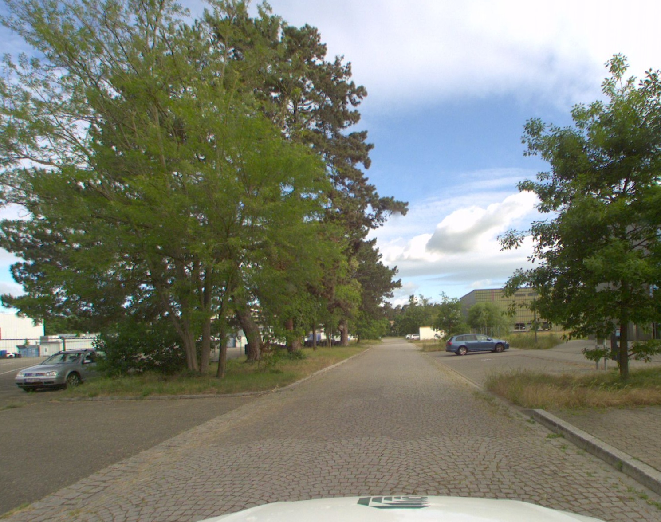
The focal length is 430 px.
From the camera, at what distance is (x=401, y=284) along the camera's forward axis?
177 ft

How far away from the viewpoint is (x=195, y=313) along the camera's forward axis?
13.7 metres

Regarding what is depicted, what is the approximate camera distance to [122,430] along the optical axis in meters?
8.36

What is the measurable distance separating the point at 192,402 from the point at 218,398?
85 centimetres

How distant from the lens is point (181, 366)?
16.5m

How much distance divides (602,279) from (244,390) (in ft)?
33.5

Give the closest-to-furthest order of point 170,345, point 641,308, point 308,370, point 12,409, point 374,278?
point 641,308, point 12,409, point 170,345, point 308,370, point 374,278

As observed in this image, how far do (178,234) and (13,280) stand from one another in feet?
50.4

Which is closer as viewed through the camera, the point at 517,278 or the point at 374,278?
the point at 517,278

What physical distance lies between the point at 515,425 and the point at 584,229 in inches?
170

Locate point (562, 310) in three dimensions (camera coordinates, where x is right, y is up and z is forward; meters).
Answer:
(5.22, -1.06, 9.03)

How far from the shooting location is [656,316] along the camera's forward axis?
7.98 m

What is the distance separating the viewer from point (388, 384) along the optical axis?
13212mm

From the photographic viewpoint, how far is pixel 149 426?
864 cm

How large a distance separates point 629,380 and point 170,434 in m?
9.49

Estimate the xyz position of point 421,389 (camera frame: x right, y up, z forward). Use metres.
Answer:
(2.61, -3.58, 11.61)

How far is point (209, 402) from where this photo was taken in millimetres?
11755

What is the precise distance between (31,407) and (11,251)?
10.5 meters

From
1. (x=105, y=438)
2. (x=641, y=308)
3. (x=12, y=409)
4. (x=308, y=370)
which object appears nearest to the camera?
(x=105, y=438)

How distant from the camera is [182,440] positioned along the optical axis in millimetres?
7437

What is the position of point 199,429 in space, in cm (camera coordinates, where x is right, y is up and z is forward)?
(-243, -314, 810)

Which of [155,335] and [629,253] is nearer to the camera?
[629,253]

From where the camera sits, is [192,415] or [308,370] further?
[308,370]
